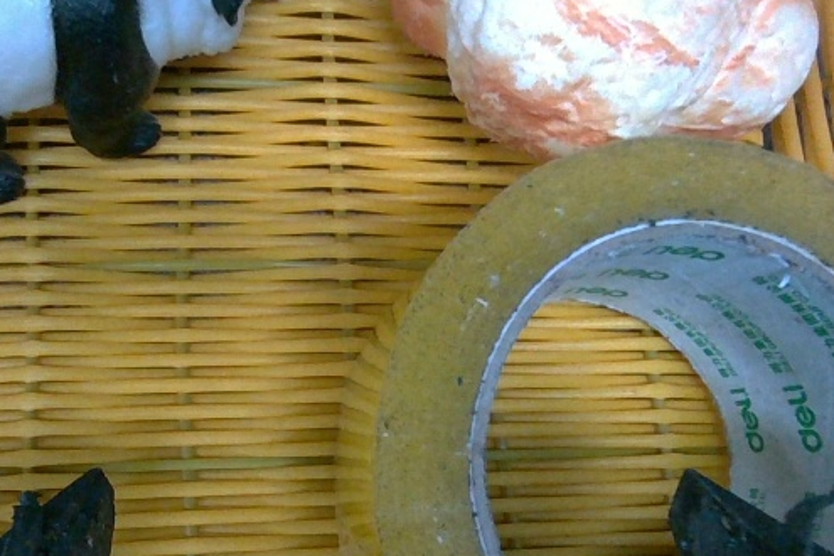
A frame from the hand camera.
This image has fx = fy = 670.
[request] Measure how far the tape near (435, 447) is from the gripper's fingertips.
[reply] 1.0 cm
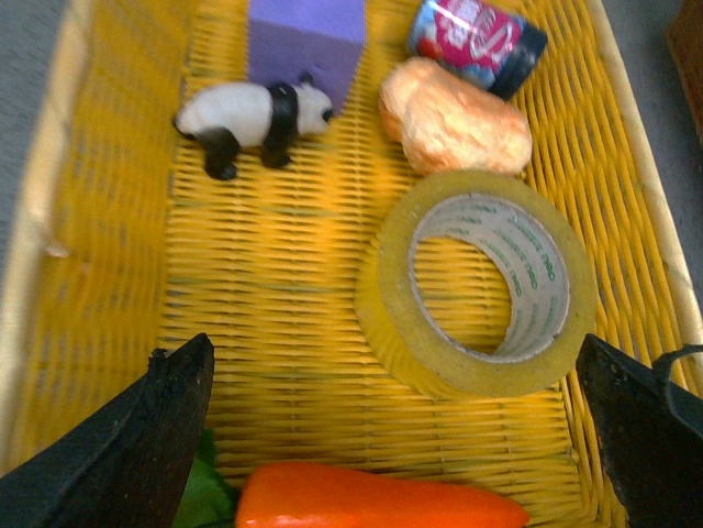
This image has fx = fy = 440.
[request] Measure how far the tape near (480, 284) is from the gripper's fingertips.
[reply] 16.9 cm
